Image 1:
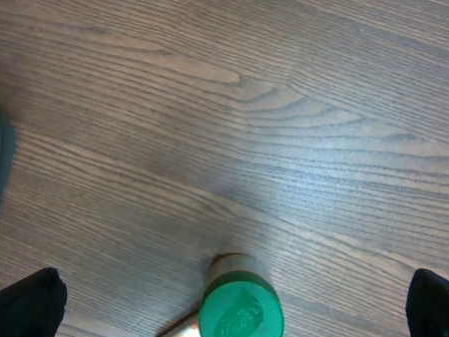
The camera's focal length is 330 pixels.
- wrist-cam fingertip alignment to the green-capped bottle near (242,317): Right by 1 inch; down by 5 inches.
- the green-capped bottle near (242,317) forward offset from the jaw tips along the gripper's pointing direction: 4 inches.
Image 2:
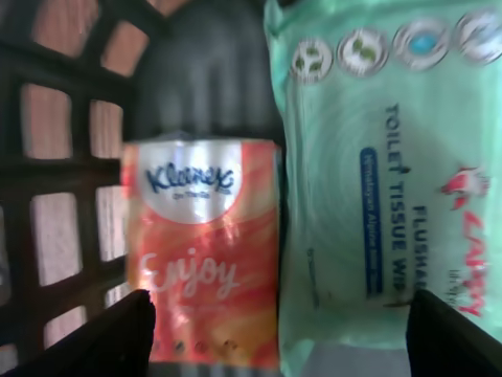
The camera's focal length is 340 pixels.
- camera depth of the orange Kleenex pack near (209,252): 4 inches.
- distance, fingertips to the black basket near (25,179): 3 inches.
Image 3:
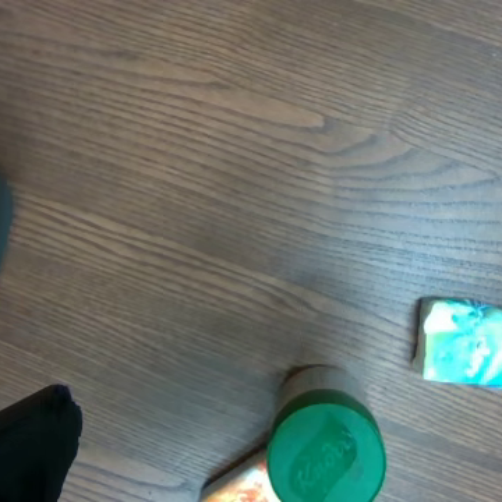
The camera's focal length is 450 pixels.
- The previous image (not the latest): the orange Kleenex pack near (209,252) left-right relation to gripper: Left.
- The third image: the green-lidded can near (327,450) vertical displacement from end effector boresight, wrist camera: Down by 5 inches.
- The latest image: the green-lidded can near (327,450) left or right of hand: Right.
